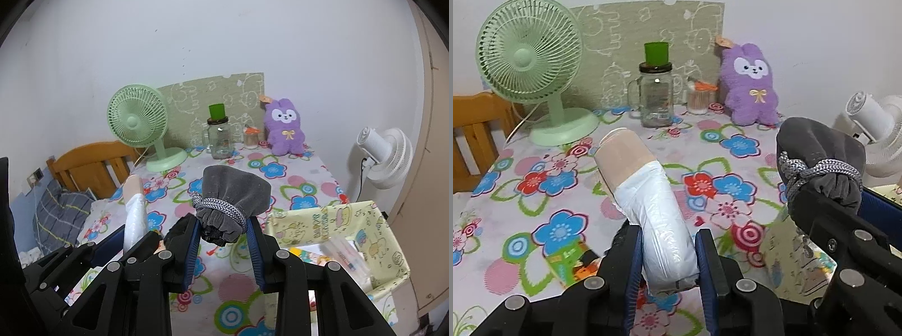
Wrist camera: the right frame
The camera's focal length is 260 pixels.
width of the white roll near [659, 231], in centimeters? 2.6cm.
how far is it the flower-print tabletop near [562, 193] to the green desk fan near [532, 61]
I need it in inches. 9.4in.
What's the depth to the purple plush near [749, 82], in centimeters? 57.4cm.
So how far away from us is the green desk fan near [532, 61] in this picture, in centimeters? 39.3cm.
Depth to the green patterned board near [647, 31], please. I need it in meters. 0.597m.
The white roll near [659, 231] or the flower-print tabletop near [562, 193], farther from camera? The flower-print tabletop.
